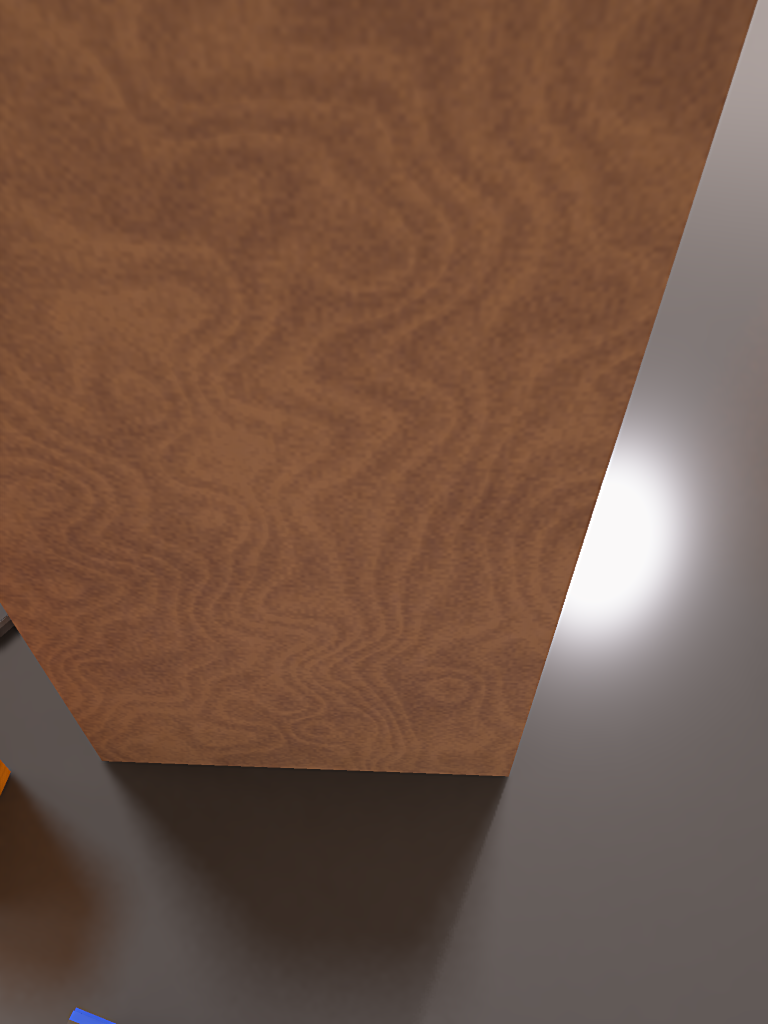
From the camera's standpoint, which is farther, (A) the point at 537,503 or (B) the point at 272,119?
(A) the point at 537,503

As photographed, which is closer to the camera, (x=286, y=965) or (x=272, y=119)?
(x=272, y=119)

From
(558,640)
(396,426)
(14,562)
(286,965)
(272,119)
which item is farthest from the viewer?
(558,640)

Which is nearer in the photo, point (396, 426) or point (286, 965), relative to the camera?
point (396, 426)

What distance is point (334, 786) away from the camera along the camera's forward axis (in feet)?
1.028

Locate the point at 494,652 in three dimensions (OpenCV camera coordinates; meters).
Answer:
(0.036, 0.046, 0.245)

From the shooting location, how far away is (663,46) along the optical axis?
11.5 centimetres

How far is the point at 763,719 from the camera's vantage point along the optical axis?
1.099 ft

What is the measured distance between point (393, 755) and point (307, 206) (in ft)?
0.756

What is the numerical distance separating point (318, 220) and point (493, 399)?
55 millimetres

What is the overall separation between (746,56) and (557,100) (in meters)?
1.045

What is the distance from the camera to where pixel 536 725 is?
33.2 centimetres

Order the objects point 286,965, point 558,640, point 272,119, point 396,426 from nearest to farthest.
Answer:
point 272,119
point 396,426
point 286,965
point 558,640

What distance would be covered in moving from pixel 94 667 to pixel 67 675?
0.013m

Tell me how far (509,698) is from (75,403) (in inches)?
6.90

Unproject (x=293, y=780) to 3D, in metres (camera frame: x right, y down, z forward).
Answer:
(-0.038, 0.113, 0.315)

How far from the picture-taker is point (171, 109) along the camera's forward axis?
0.406 feet

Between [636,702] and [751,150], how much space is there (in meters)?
0.653

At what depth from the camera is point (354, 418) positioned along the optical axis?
0.172 meters

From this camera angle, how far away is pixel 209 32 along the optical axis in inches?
4.54

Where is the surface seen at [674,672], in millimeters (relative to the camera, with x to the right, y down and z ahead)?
(136, 75, 351)

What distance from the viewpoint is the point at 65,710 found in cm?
33.5

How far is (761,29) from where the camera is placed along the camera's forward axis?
1008 millimetres
